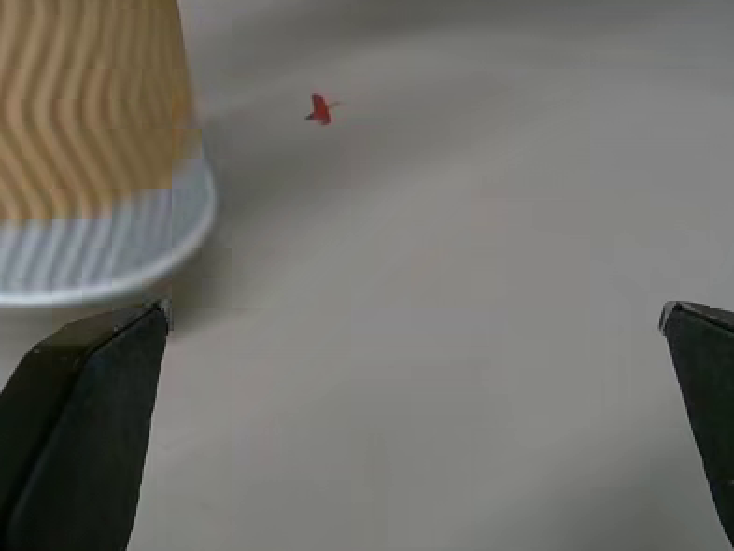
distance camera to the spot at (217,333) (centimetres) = 17
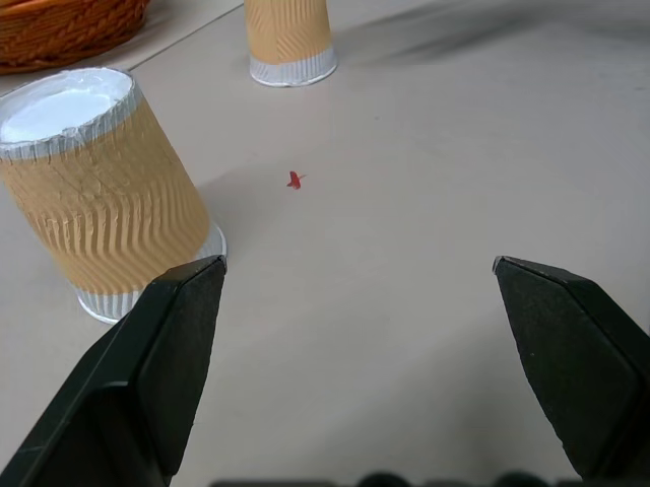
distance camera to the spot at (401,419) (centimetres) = 13
